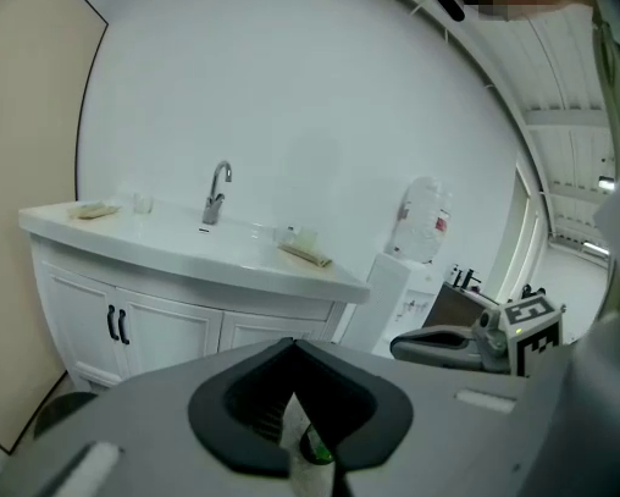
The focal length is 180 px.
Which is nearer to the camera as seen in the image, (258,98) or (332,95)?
(258,98)

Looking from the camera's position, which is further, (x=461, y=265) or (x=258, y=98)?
(x=461, y=265)

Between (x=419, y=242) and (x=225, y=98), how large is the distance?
1.130 metres

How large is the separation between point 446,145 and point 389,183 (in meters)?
0.595

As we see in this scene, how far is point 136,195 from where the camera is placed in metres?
0.545

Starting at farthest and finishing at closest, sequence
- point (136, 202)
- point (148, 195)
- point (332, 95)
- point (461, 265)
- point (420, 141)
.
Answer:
point (461, 265), point (420, 141), point (332, 95), point (148, 195), point (136, 202)

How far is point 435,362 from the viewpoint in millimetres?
161

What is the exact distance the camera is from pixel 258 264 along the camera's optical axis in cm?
37.3

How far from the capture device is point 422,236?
868mm

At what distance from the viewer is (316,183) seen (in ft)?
2.763

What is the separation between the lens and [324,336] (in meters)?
0.531

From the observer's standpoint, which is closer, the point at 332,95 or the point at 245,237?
the point at 245,237

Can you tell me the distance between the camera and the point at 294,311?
1.548ft

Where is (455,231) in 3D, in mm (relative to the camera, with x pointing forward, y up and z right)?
(1236, 134, 1121)

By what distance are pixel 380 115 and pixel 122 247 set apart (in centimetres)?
118.2

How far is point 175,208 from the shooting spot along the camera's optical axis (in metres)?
0.677

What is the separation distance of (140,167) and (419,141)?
1467 millimetres

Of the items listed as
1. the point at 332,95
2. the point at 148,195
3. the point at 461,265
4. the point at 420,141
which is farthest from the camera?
the point at 461,265

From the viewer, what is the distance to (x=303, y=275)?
1.316ft

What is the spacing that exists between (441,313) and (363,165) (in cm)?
126.0

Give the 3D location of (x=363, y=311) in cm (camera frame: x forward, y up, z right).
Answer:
(103.1, -36.8, 31.3)

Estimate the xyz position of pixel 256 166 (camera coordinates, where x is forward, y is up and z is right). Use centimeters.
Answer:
(74.3, 35.9, -22.6)

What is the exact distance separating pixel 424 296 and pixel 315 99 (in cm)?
110.0
